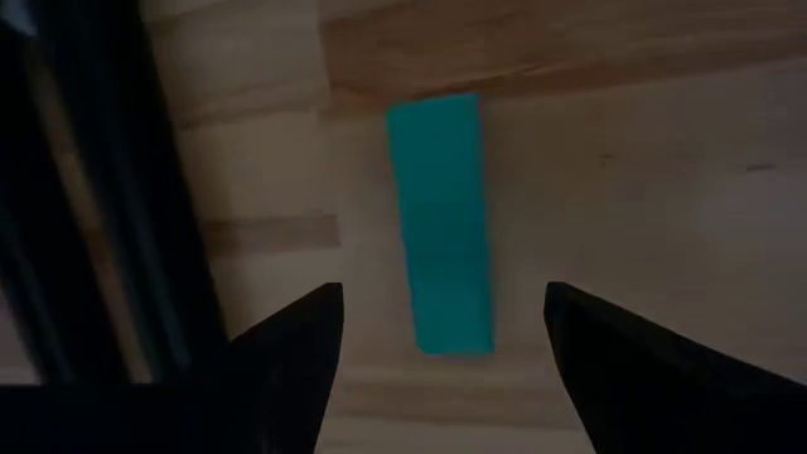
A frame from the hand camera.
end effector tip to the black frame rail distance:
123 millimeters
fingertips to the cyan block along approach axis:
24 millimeters
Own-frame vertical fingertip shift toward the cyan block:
up
